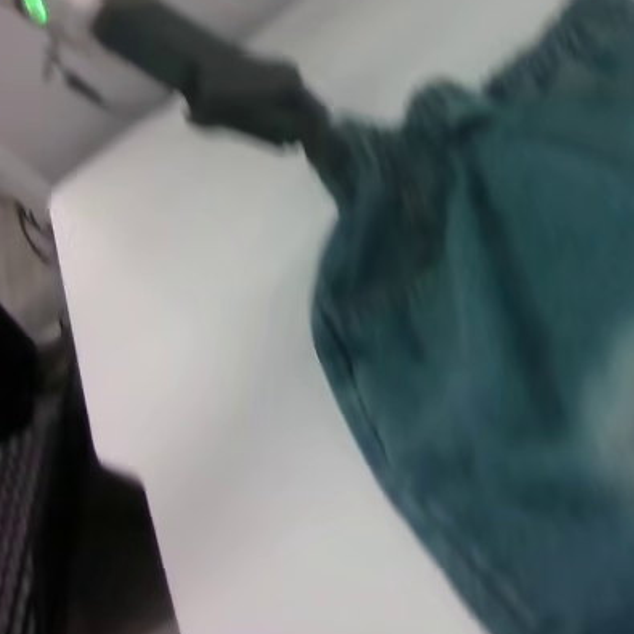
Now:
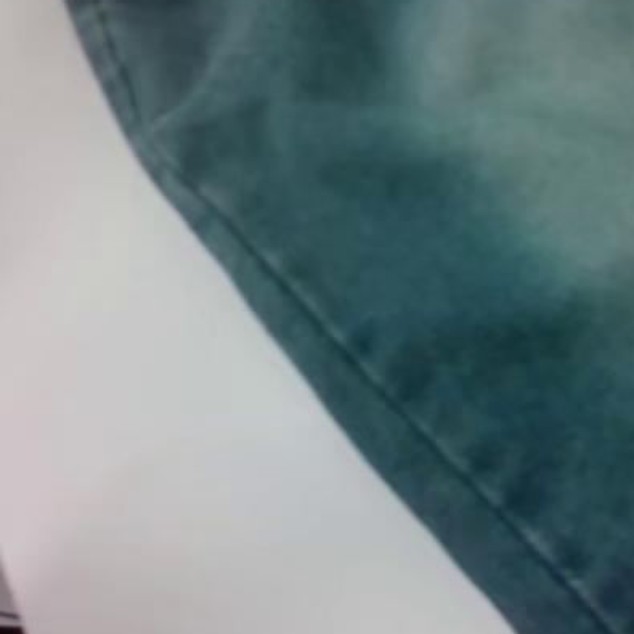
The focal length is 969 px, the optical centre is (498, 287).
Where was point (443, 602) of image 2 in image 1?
out of view
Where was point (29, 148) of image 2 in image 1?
[283, 440]
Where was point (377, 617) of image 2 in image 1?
out of view
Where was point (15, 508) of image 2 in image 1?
out of view
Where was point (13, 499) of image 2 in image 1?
out of view
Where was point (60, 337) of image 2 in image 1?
[294, 596]
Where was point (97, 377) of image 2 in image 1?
[323, 631]
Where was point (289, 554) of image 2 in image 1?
out of view
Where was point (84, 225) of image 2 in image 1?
[323, 504]
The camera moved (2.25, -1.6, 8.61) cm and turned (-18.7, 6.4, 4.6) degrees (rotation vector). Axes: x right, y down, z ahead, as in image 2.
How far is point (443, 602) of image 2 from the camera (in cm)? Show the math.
Match in image 1: out of view, so can't triangulate
Depth by eye: about 23.5 cm
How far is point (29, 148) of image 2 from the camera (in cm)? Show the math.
Match in image 1: (283, 440)
Lens distortion: too large to triangulate
Depth by eye: about 38.0 cm
